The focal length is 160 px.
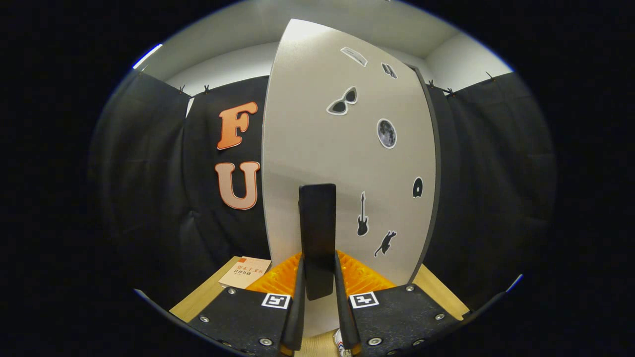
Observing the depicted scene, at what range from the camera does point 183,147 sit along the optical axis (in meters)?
0.742

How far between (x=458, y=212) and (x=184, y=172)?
6.057 ft

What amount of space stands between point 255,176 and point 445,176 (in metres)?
1.157

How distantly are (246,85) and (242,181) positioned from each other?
2.350 feet

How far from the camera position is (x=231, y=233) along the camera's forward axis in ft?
2.664

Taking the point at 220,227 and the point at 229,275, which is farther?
the point at 220,227

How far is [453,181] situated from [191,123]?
1.826m

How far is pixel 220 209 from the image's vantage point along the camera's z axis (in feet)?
2.629

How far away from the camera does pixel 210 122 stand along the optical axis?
2.536 ft

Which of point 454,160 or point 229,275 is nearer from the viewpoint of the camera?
point 229,275

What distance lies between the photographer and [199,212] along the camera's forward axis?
76.9 centimetres

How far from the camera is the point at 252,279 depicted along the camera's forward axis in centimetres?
48.8

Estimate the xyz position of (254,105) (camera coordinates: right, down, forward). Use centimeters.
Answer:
(-38.4, -52.3, 77.7)

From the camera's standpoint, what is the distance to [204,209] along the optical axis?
0.786 meters

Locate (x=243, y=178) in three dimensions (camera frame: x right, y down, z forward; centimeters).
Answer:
(-41.0, -4.1, 79.1)

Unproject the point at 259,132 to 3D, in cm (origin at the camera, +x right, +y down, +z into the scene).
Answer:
(-32.8, -32.3, 78.1)

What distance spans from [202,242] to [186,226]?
0.155m

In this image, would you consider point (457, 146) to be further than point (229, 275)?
Yes

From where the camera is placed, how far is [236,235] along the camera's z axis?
0.813 meters

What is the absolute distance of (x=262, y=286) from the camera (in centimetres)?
9.0

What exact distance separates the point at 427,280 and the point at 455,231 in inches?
22.17
